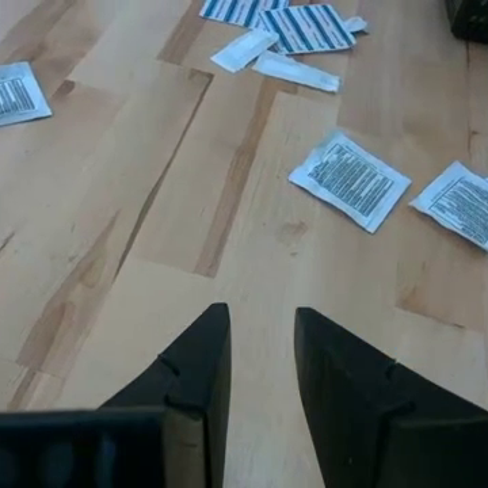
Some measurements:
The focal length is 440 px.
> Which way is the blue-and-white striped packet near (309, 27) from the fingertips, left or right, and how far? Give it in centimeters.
5.2 right
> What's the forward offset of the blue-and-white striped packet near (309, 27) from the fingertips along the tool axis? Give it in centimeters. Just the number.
28.1
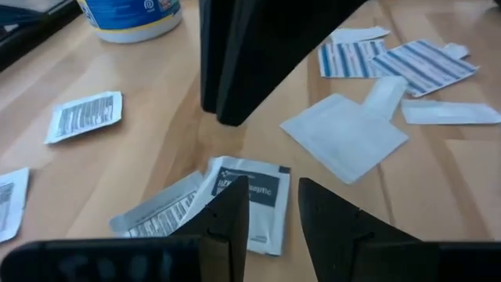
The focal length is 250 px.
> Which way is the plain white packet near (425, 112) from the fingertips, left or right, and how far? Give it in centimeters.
11.3 right
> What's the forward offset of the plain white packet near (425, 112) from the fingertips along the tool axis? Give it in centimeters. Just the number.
8.0
